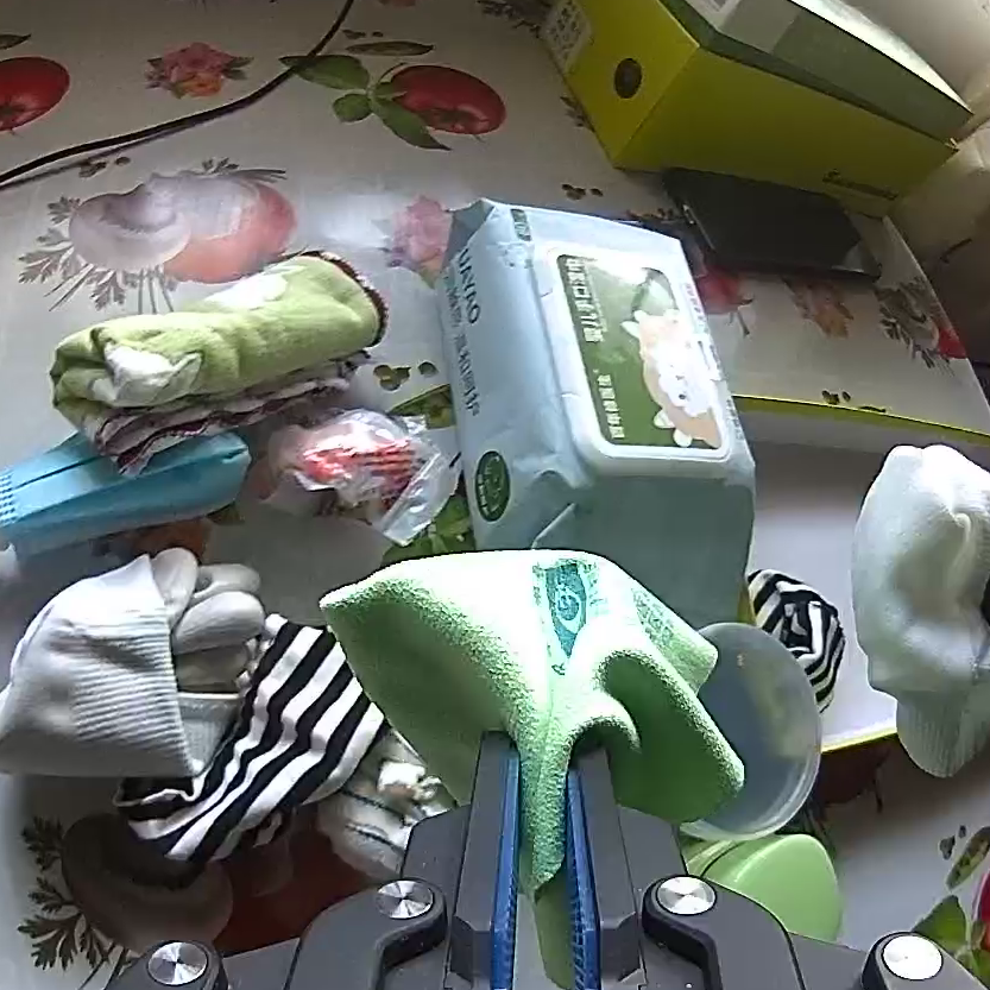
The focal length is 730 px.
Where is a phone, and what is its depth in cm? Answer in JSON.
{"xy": [758, 228], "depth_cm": 40.2}
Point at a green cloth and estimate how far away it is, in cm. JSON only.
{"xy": [553, 653], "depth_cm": 12.0}
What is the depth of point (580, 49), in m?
0.376
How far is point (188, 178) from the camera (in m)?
0.272
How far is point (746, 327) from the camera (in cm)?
37.6
